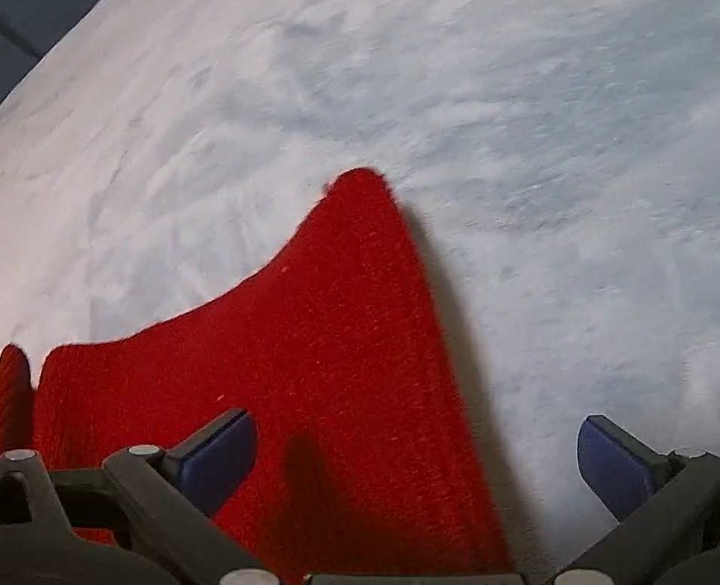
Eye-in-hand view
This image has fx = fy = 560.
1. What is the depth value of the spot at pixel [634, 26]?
9.0 inches.
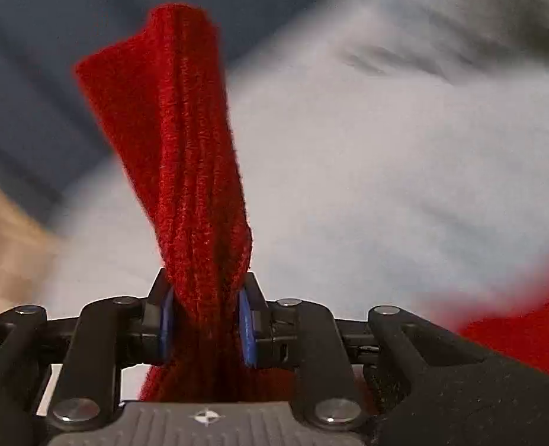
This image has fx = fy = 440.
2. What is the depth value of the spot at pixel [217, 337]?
4.6 inches.
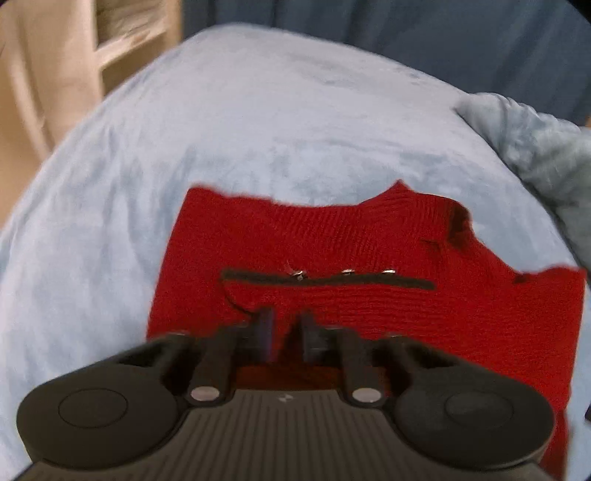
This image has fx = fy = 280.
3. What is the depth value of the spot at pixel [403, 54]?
31.4 inches.
